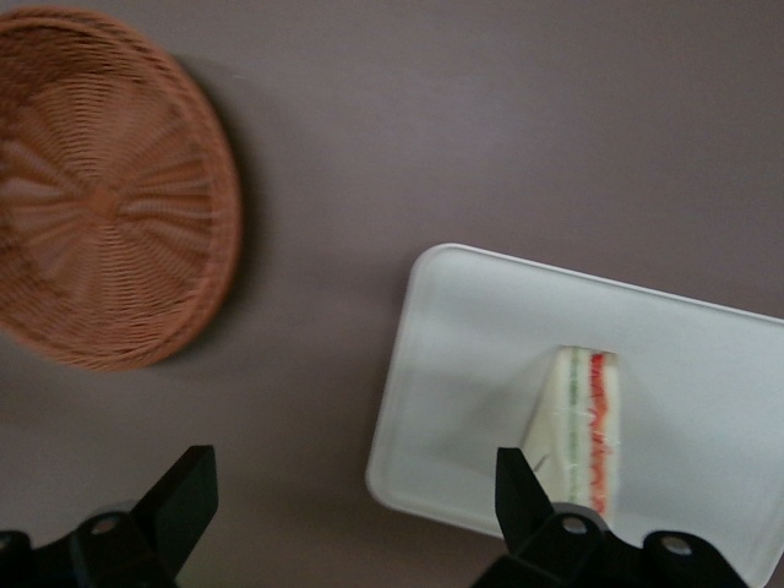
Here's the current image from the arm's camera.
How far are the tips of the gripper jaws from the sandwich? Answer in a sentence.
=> I estimate 0.268 m.
